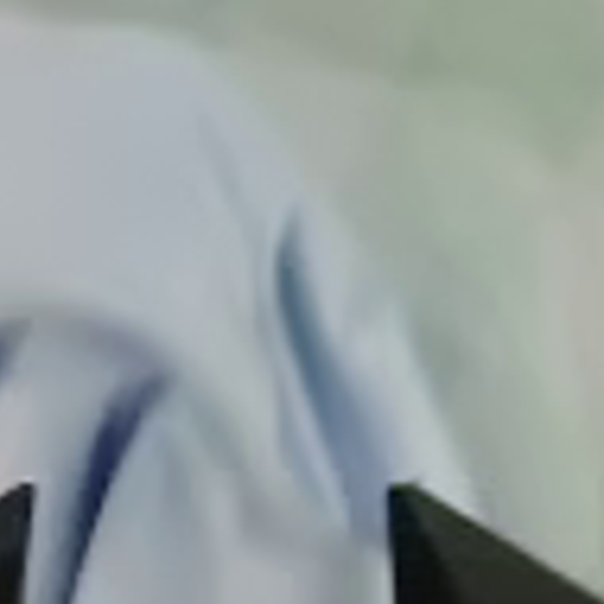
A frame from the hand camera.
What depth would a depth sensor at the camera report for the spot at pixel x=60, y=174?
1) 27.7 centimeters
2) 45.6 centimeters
1
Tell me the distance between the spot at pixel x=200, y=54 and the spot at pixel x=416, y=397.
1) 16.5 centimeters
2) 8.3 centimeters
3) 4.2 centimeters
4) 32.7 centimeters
2
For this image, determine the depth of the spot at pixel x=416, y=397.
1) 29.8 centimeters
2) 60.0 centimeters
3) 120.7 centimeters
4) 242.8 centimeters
1
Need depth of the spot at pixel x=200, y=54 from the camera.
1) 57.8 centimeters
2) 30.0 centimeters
2
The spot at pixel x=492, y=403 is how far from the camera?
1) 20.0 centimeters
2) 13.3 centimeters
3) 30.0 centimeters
3
